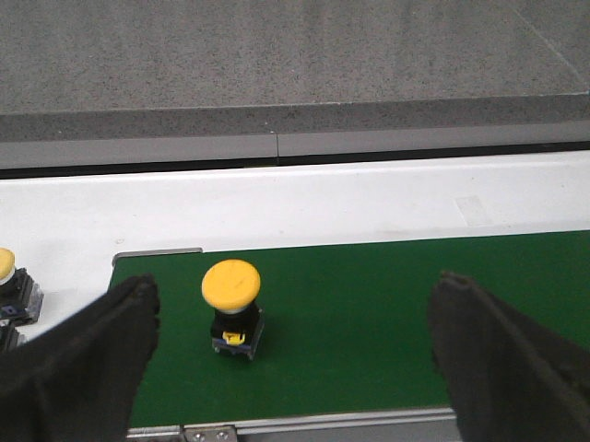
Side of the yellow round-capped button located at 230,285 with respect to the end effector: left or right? My answer: left.
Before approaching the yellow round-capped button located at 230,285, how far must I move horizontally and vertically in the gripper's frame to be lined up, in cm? You'd move 4.0 cm left and 8.6 cm down.
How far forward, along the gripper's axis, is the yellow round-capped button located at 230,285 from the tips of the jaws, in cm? 16.6 cm forward.
